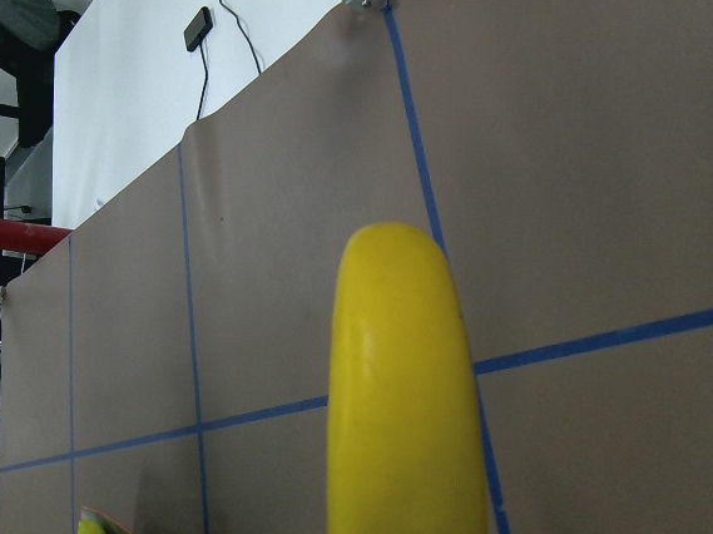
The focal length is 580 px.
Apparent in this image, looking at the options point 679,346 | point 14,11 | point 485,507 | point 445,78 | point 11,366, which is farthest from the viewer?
point 14,11

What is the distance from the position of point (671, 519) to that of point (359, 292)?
304 millimetres

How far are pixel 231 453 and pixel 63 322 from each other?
57.1 cm

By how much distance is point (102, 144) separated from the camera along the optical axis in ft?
4.26

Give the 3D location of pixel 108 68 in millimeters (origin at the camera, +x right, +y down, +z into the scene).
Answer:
(-574, -460, 1329)

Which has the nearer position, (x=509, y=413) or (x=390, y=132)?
(x=509, y=413)

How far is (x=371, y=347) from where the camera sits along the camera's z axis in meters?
0.15

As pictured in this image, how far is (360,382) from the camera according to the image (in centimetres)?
14.8

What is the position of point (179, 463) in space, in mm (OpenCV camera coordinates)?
(-227, 252, 741)

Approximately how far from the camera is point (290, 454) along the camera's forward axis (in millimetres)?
596

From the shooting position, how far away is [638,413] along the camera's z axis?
1.217ft

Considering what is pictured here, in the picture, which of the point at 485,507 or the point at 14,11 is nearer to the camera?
the point at 485,507

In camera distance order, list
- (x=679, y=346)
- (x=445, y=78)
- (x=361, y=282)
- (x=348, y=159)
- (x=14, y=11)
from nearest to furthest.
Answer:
1. (x=361, y=282)
2. (x=679, y=346)
3. (x=445, y=78)
4. (x=348, y=159)
5. (x=14, y=11)

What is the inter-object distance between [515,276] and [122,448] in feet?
2.22

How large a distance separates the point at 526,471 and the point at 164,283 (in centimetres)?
57.0

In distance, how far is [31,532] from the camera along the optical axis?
1072 millimetres

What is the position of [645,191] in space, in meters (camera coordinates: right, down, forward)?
(0.190, -0.050, 0.381)

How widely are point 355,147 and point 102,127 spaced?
3.144ft

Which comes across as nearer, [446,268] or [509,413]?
[446,268]

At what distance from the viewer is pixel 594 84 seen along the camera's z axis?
412 millimetres

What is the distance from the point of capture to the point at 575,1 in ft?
1.41

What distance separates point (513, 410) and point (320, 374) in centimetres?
21.2

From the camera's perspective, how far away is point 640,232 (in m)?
0.38
